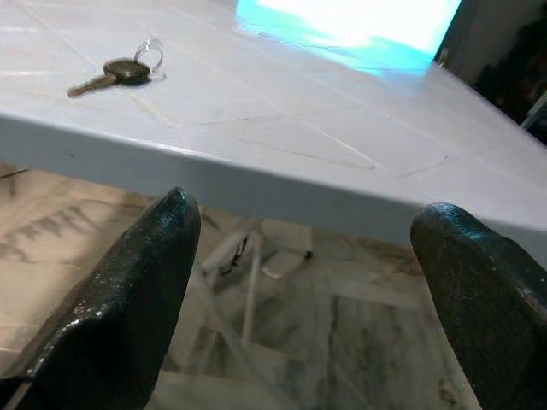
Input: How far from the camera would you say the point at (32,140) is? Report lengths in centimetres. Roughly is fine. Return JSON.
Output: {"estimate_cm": 22}
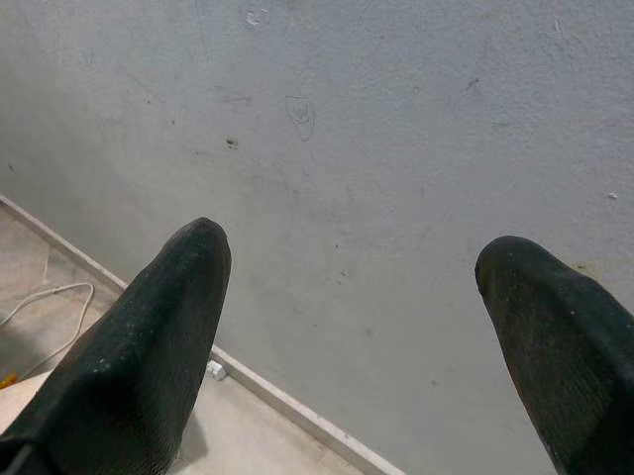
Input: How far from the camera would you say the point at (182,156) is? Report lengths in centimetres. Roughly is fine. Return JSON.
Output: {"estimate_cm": 50}
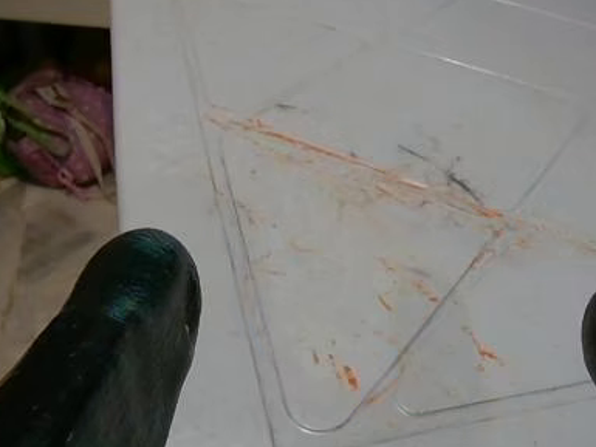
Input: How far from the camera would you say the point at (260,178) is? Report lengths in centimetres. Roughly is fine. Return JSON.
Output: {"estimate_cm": 22}
